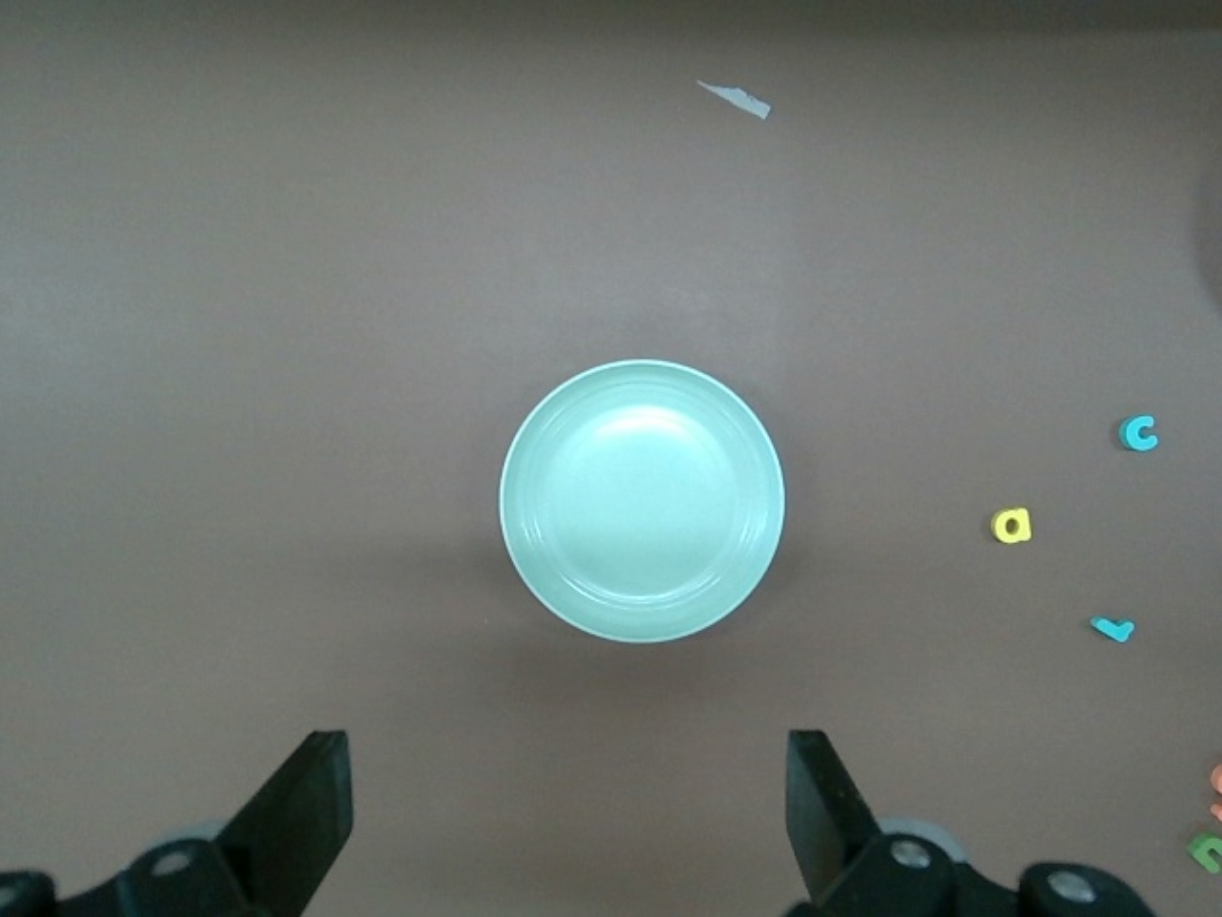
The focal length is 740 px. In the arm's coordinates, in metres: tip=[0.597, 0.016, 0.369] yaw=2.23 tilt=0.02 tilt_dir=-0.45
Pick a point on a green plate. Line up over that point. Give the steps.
Green plate: pixel (642, 488)
Going straight down, the gripper lands at: (614, 502)
Offset right in the image ≈ 0.020 m
Offset up in the image ≈ 0.010 m
Image right, in the arm's axes = (cos(yaw), sin(yaw)) = (cos(2.23), sin(2.23)) = (-0.612, 0.790)
Image up, in the arm's axes = (-sin(yaw), cos(yaw)) = (-0.790, -0.612)
Move = offset right × image right + offset up × image up = 0.020 × (-0.612, 0.790) + 0.010 × (-0.790, -0.612) = (-0.020, 0.010) m
Goal = tip + move = (0.597, 0.016) + (-0.020, 0.010) = (0.577, 0.026) m
Distance to move = √((-0.020)² + 0.010²) = 0.022 m
Already lined up (within 0.02 m)? 0.022 ≥ 0.02, so no
